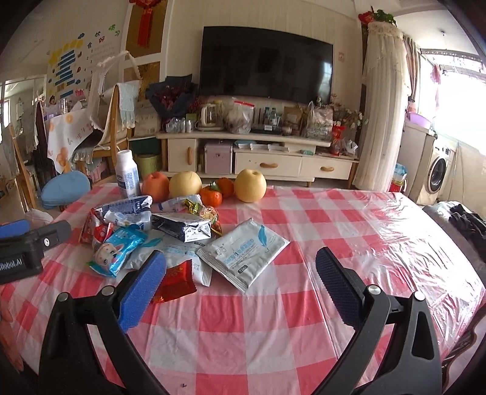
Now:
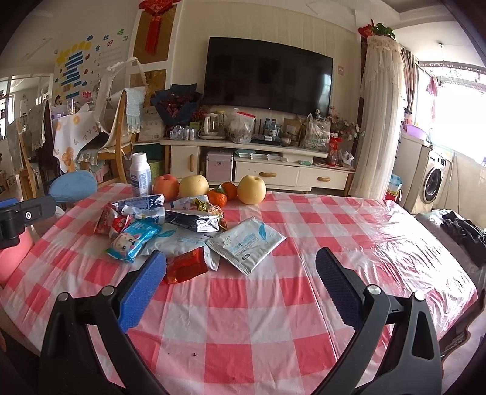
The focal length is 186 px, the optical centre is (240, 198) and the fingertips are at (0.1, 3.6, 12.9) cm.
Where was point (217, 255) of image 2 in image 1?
[209, 268]
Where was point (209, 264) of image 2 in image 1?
[200, 279]
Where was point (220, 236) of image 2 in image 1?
[212, 244]
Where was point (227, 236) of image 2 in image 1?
[221, 244]
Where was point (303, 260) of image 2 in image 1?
[309, 269]
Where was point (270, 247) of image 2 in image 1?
[271, 255]
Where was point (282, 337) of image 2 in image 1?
[284, 365]
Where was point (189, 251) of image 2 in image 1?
[175, 265]
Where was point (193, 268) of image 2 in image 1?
[180, 287]
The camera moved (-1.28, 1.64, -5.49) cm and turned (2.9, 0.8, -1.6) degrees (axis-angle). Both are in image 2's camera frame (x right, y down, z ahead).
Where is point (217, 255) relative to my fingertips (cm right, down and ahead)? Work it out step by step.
Same point in image 1: (209, 268)
Lens distortion: small
Corrected for the turn = (209, 268) rotated by (-2.9, -0.8, 1.6) degrees = (204, 278)
Shift in y = 278 - 255 = 23 px
Pixels from centre = 278 - 198 = 80 px
Depth = (focal length * move down - pixels from centre * move ahead) / shift = (186 * 1.64 - 80 * (-5.49)) / 23 = (305.04 - (-439.2)) / 23 = 744.24 / 23 = 32.4 cm
Right of the camera ≈ -4.1 cm
Down from the camera ≈ 10.4 cm
From the fingertips = (right, down, depth) - fingertips = (-4.1, 10.4, 32.4) - (0.1, 3.6, 12.9) = (-4.2, 6.8, 19.5) cm
Between the fingers? no
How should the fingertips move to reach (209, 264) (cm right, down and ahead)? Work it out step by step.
Same point in image 1: (200, 279)
Lens distortion: too large to triangulate
Depth by eye ≈ 29.2 cm
Right of the camera ≈ -5.1 cm
Down from the camera ≈ 10.9 cm
From the fingertips = (right, down, depth) - fingertips = (-5.1, 10.9, 29.2) - (0.1, 3.6, 12.9) = (-5.2, 7.3, 16.3) cm
Between the fingers? no
